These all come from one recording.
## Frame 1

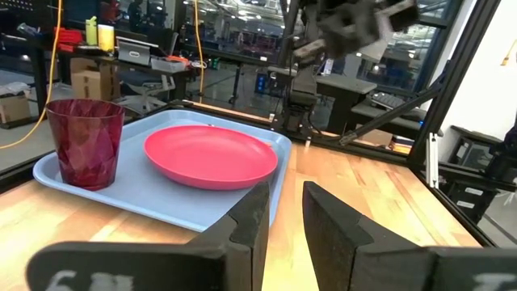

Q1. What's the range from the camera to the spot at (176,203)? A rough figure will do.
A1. approximately 40cm

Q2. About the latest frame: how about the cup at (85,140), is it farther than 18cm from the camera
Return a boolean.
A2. true

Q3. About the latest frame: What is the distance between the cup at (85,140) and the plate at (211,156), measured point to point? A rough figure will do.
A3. approximately 25cm

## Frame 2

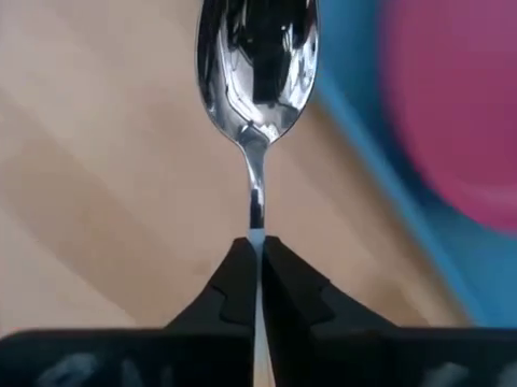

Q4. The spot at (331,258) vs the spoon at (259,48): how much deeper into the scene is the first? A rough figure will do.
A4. approximately 14cm

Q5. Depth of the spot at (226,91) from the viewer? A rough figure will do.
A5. approximately 10cm

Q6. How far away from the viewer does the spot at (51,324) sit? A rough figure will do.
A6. approximately 19cm

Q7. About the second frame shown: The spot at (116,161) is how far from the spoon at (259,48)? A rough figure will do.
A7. approximately 12cm

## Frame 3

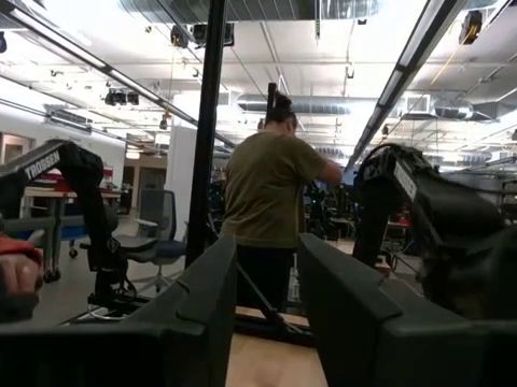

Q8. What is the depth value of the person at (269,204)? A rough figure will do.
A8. approximately 144cm

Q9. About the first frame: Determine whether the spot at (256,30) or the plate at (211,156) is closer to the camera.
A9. the plate at (211,156)

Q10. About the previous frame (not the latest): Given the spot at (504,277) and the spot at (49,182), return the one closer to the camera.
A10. the spot at (49,182)

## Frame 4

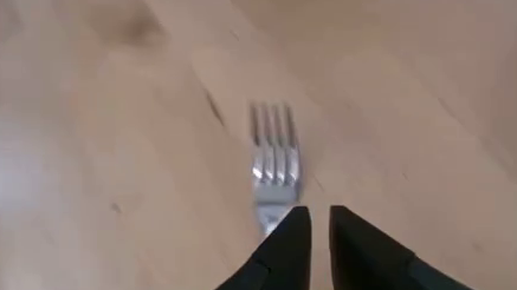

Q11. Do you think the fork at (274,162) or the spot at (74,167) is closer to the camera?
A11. the fork at (274,162)

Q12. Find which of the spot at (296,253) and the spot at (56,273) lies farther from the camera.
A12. the spot at (56,273)

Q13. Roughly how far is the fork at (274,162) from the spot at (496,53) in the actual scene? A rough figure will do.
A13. approximately 13cm

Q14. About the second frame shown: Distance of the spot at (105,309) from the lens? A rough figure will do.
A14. approximately 20cm

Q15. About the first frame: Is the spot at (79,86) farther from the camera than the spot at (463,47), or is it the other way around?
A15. the spot at (79,86)

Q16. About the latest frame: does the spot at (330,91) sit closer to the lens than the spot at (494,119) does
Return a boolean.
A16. false

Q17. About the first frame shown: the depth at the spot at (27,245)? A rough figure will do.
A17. approximately 28cm

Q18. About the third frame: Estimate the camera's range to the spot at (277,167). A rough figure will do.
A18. approximately 146cm

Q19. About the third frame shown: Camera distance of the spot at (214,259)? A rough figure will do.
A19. approximately 8cm

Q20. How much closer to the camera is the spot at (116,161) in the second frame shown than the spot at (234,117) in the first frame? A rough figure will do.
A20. 63cm

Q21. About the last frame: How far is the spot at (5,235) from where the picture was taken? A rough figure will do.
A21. approximately 27cm

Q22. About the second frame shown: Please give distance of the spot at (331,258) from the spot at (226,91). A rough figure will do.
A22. approximately 16cm

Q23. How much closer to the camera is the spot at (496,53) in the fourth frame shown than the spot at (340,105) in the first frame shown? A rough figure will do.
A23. 106cm

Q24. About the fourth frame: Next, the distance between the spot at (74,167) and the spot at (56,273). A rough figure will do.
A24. approximately 7cm

